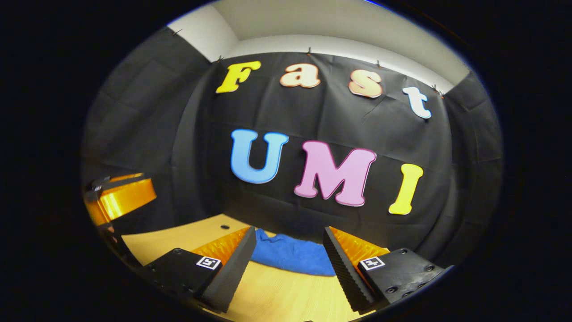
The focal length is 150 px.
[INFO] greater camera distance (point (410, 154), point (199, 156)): point (199, 156)
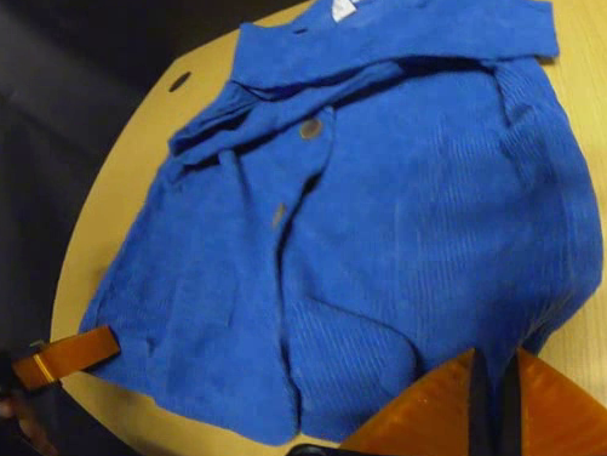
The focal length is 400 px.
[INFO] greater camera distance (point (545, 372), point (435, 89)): point (435, 89)
